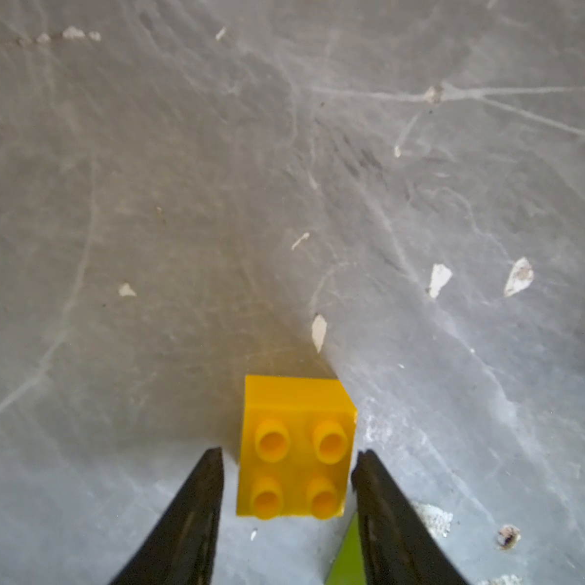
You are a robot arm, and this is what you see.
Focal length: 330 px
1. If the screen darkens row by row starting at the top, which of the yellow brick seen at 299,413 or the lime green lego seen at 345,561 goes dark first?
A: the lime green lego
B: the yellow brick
B
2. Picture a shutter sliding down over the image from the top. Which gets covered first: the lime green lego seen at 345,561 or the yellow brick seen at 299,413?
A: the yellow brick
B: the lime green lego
A
